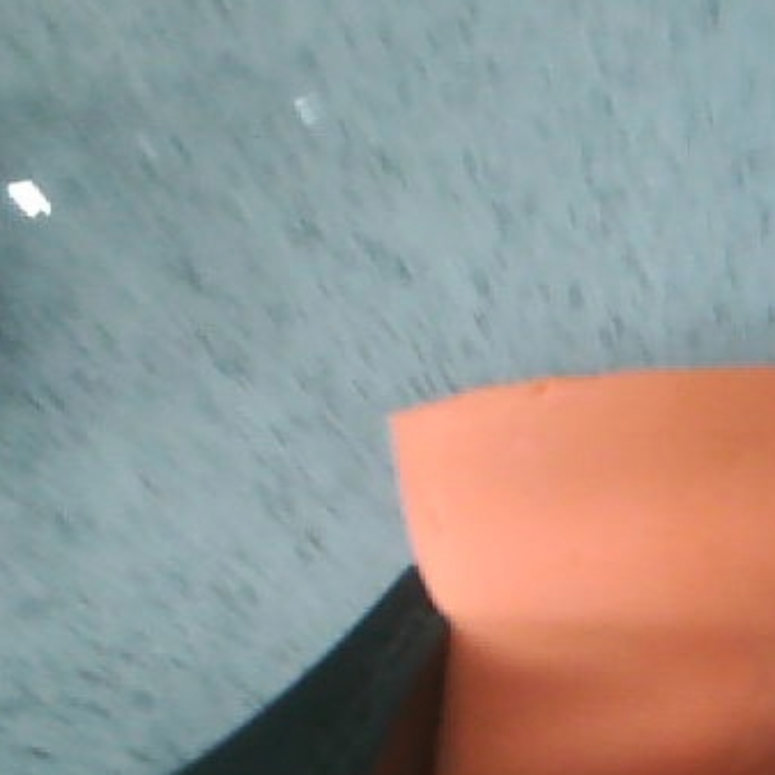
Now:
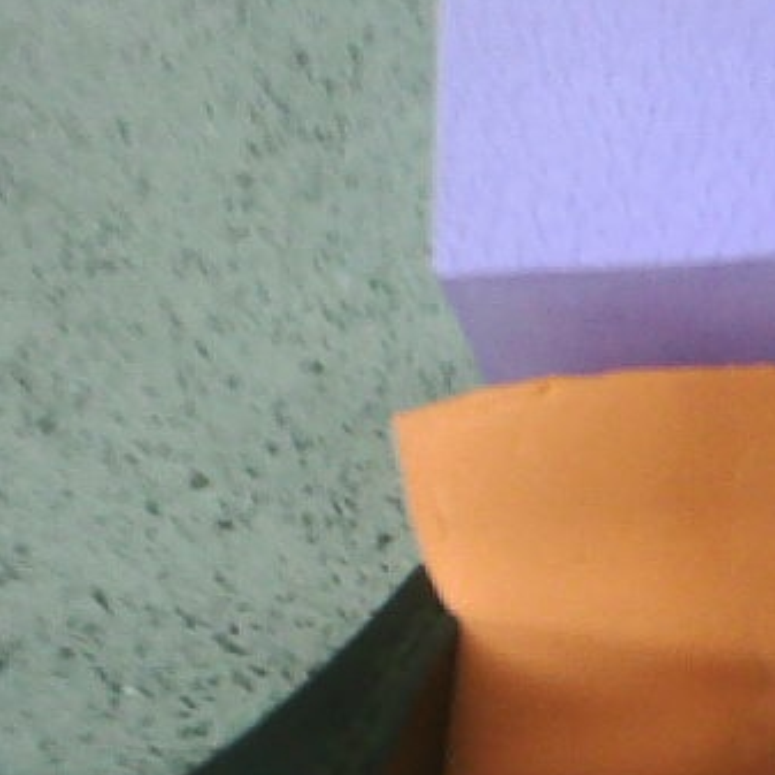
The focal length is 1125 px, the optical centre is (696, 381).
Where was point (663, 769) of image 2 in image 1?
moved
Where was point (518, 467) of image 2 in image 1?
moved
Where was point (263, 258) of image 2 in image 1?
out of view
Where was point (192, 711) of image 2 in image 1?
out of view
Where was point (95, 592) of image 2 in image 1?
out of view
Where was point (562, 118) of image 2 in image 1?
out of view
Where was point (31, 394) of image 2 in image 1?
out of view
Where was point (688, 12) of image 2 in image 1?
out of view
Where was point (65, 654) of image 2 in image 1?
out of view
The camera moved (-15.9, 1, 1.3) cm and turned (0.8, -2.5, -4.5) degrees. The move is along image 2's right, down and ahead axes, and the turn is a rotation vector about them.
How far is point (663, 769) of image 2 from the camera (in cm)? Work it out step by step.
In image 1: it moved, so can't triangulate
Depth by eye: about 10.1 cm
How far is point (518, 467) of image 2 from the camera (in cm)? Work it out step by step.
In image 1: it moved, so can't triangulate
Depth by eye: about 10.7 cm
